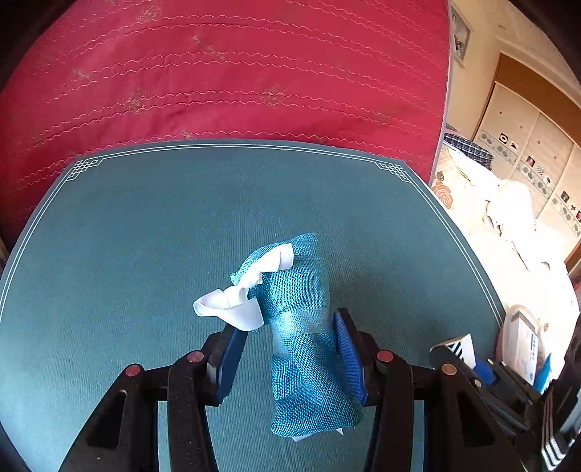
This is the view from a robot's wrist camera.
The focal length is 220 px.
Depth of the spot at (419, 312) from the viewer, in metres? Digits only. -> 0.22
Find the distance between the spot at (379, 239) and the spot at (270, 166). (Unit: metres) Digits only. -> 0.20
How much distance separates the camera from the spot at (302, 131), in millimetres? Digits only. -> 486
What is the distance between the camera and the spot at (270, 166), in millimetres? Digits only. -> 331
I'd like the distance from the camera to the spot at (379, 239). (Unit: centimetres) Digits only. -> 27
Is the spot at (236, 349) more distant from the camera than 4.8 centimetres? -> Yes.
